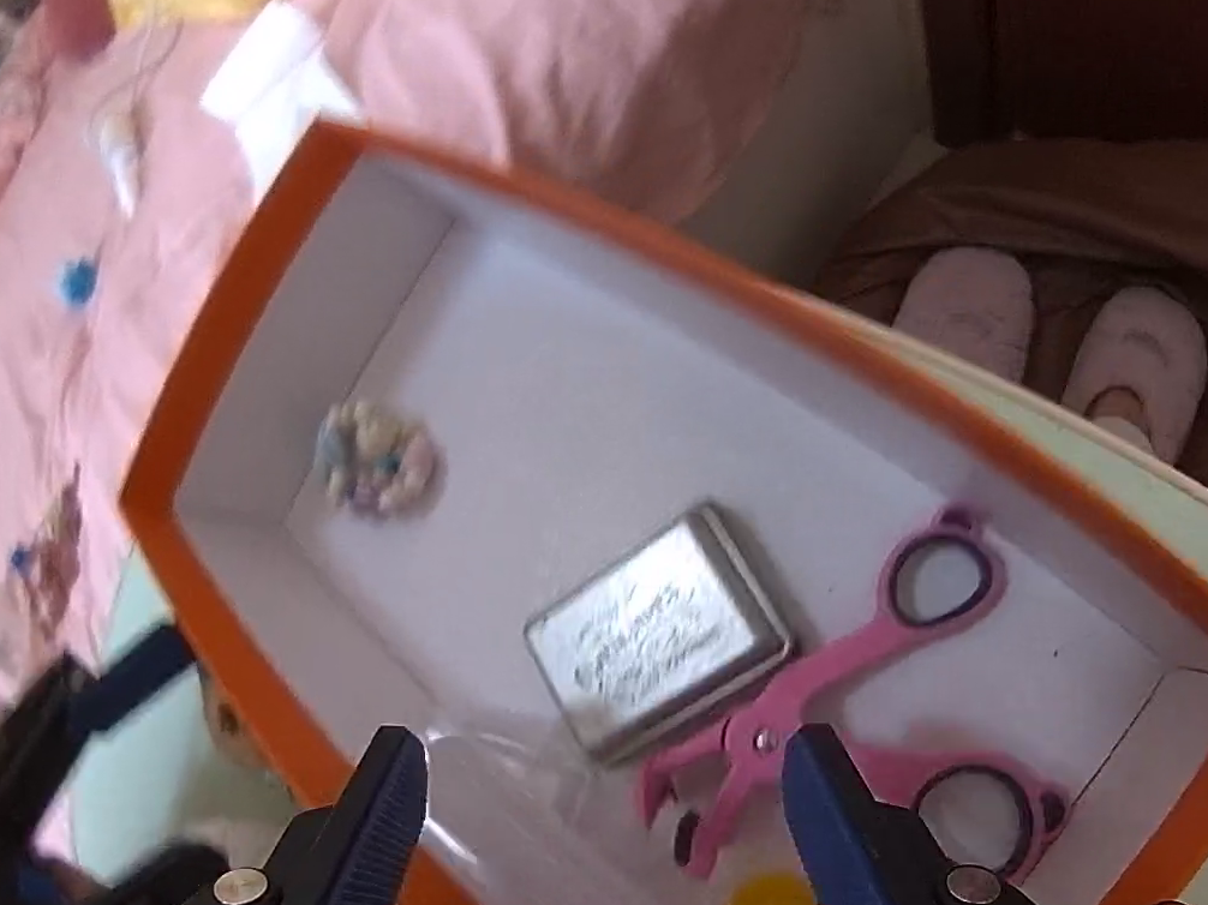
### Pushing the scissors leftward: does that bring it nearer the image centre?
yes

### If the robot shifts sideways to the camera's left, does it go toward or away from the scissors?
away from

